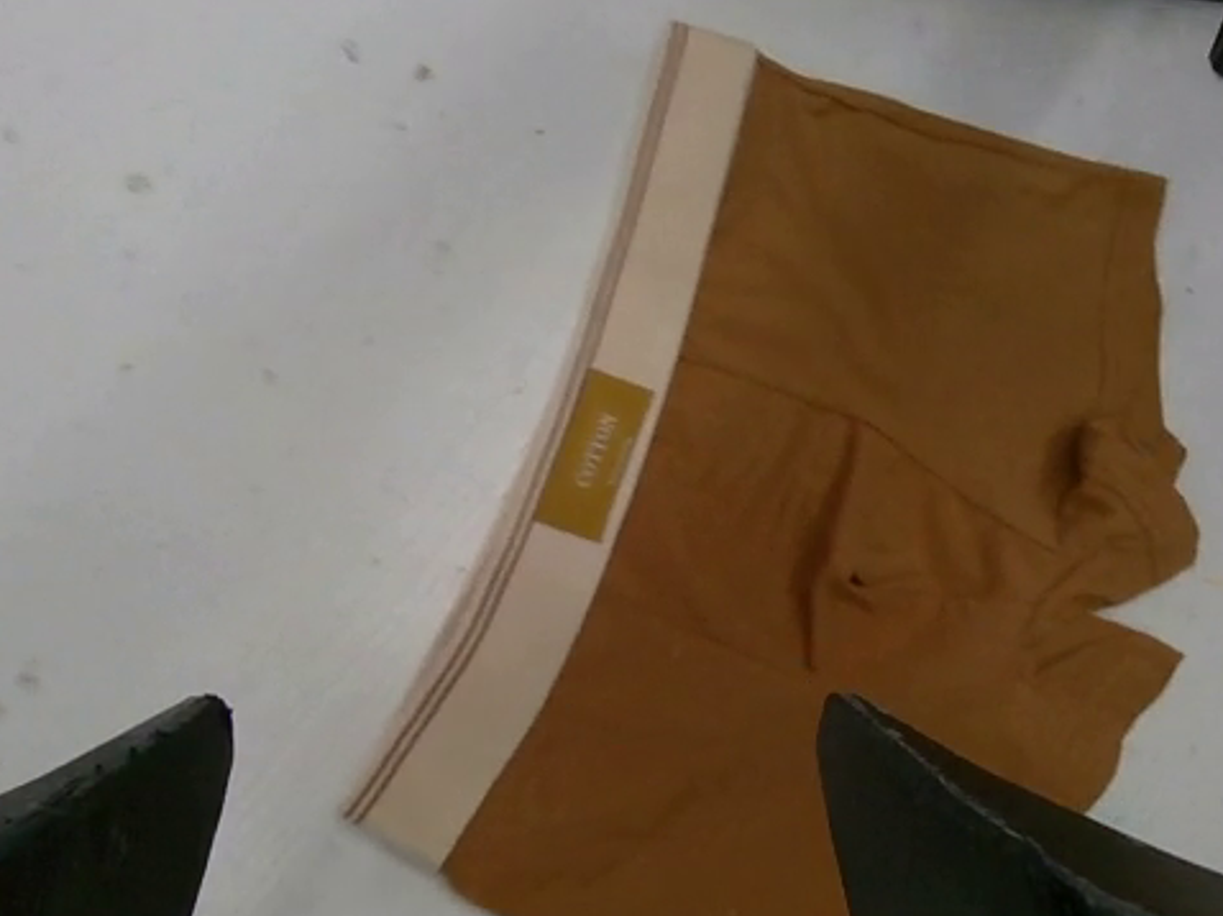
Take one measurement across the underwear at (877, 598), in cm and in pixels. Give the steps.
True size ≈ 22.9 cm
Edge pixels: (530, 454), (1142, 709)
Size in pixels = √((1142 − 530)² + (709 − 454)²) = 663 px
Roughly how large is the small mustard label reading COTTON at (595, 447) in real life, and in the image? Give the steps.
True size ≈ 5.7 cm
Edge pixels: (566, 531), (620, 380)
Size in pixels = √((620 − 566)² + (531 − 380)²) = 160 px
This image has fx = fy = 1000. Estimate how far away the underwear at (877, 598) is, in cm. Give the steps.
Depth = focal length × true size ÷ size in pixels = 1000 × 22.9 ÷ 663 = 34.5 cm
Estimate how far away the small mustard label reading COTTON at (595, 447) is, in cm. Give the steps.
Depth = focal length × true size ÷ size in pixels = 1000 × 5.7 ÷ 160 = 35.6 cm
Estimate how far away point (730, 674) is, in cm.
32.4
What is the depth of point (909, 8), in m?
0.396
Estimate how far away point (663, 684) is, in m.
0.320
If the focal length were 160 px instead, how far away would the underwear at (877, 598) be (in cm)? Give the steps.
Depth = focal length × true size ÷ size in pixels = 160 × 22.9 ÷ 663 = 5.5 cm
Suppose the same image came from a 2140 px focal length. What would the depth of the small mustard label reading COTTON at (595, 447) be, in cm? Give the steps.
Depth = focal length × true size ÷ size in pixels = 2140 × 5.7 ÷ 160 = 76.2 cm
